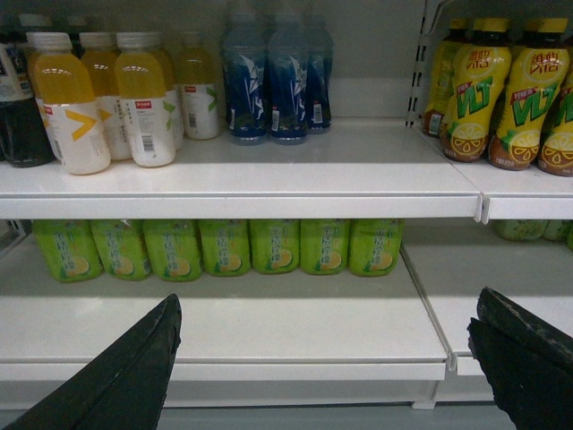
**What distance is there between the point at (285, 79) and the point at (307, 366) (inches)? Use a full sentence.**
The straight-line distance between the point at (285, 79) and the point at (307, 366) is 19.0 inches.

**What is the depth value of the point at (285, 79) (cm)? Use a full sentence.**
The distance between the lens and the point at (285, 79) is 61.4 centimeters.

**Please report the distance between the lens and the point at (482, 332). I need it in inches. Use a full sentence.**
The camera is separated from the point at (482, 332) by 3.7 inches.

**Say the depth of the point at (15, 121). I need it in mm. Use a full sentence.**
Looking through the camera, the point at (15, 121) is about 534 millimeters away.

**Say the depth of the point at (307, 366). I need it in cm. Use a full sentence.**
In this image, the depth of the point at (307, 366) is roughly 57.4 centimeters.

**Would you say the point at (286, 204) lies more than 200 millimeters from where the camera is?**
yes

